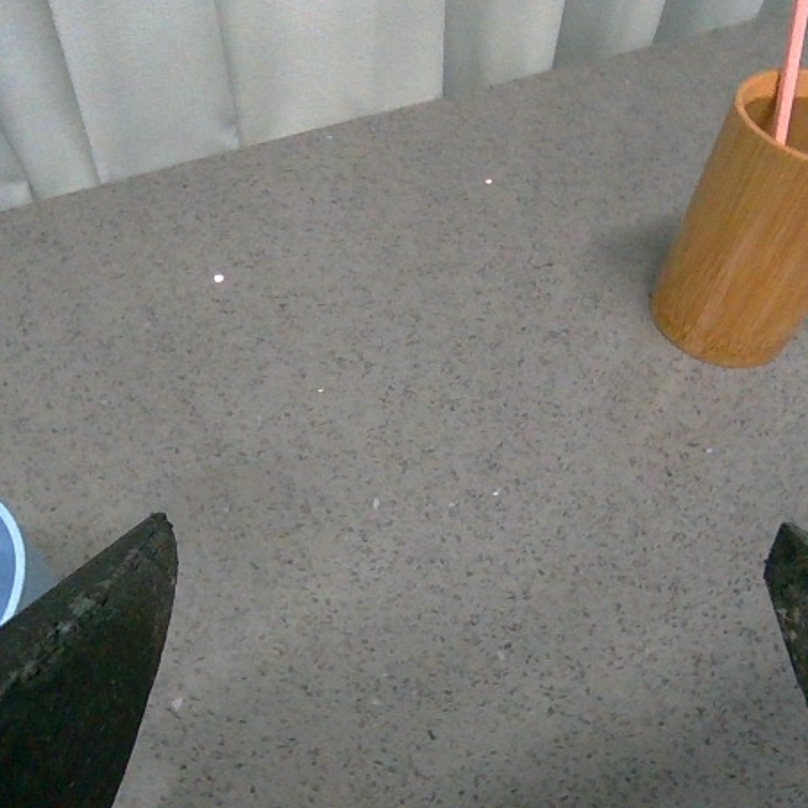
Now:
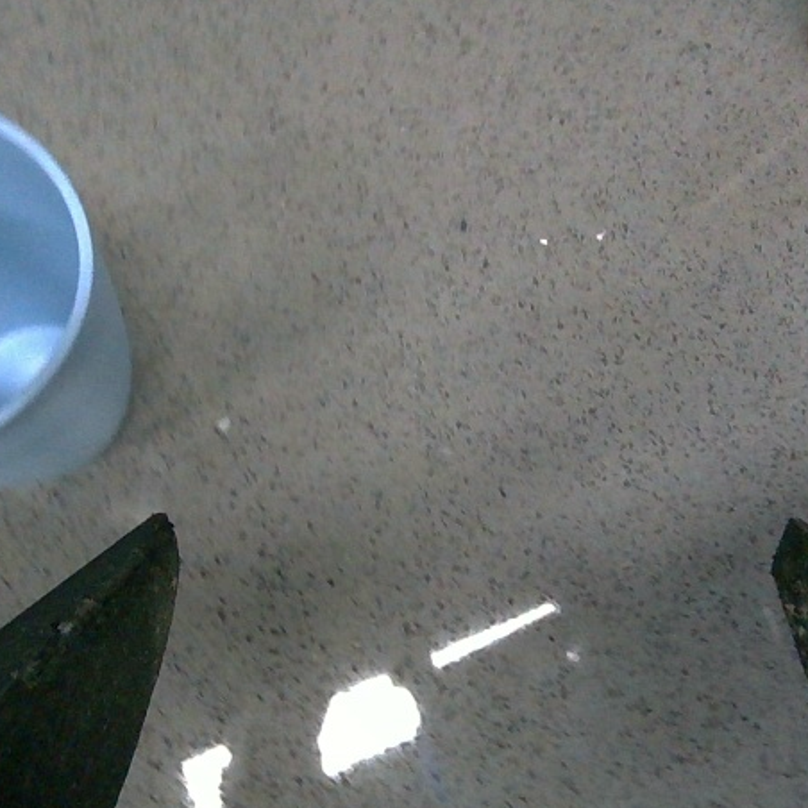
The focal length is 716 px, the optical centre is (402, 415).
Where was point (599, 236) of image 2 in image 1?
[495, 493]
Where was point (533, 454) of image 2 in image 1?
[456, 694]
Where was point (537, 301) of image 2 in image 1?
[445, 555]
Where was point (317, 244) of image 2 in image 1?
[255, 537]
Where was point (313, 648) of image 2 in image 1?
out of view
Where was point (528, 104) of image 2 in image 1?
[423, 400]
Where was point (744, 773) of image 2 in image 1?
out of view
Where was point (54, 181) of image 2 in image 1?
[1, 520]
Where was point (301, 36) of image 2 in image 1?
[240, 383]
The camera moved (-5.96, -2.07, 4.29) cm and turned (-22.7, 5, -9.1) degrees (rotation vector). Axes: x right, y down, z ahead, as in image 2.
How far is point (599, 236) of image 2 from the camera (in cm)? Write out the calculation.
In image 1: (495, 493)
Lens distortion: small
Without the rotation = (495, 493) rotated by (22.7, -5, 9.1) degrees = (443, 214)
Disparity in x = 443 − 599 = -156 px
Pixels from centre = 443 − 402 = 41 px
Depth = (focal length × move right − pixels from centre × move ahead) / disparity = (716 × (-5.96) − 41 × 4.29) / (-156) = (-4267.36 − 175.89) / (-156) = -4443.25 / (-156) = 28.5 cm
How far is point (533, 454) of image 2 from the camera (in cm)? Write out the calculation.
In image 1: (456, 694)
Lens distortion: small
Without the rotation = (456, 694) rotated by (22.7, -5, 9.1) degrees = (371, 398)
Disparity in x = 371 − 533 = -162 px
Pixels from centre = 371 − 402 = -31 px
Depth = (focal length × move right − pixels from centre × move ahead) / disparity = (716 × (-5.96) − (-31) × 4.29) / (-162) = (-4267.36 − (-132.99)) / (-162) = -4134.37 / (-162) = 25.5 cm
